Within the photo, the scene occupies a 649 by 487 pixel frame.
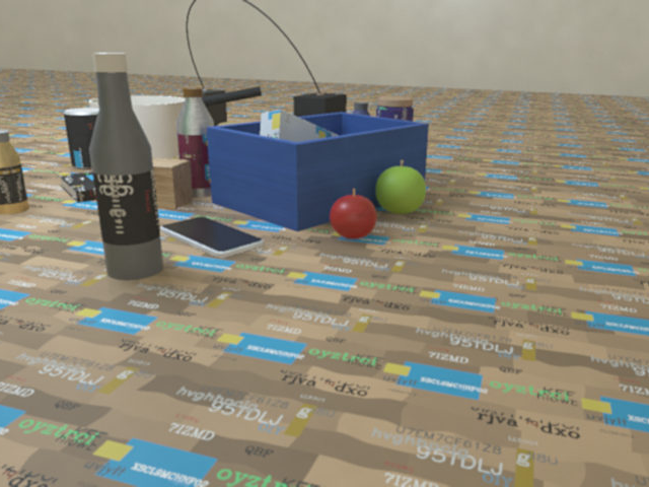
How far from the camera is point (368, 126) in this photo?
3.313ft

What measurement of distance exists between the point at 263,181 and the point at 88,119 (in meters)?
0.487

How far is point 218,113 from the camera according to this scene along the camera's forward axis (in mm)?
1548

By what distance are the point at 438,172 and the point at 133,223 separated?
68.8 cm

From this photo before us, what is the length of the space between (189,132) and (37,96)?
1.844 m

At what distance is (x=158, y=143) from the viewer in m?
1.212

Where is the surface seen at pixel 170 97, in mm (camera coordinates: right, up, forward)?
(-359, 341, 1340)

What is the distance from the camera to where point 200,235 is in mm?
731

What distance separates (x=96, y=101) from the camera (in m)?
1.273

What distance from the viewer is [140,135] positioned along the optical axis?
0.588m

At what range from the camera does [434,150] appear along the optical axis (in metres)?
1.354

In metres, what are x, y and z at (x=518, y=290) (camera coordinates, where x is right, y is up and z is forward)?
(0.208, -0.051, 0.590)

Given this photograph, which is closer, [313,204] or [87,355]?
[87,355]

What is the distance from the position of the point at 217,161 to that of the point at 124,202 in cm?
29.1

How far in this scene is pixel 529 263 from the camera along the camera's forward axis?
2.177 ft

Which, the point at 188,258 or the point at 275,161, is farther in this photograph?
the point at 275,161
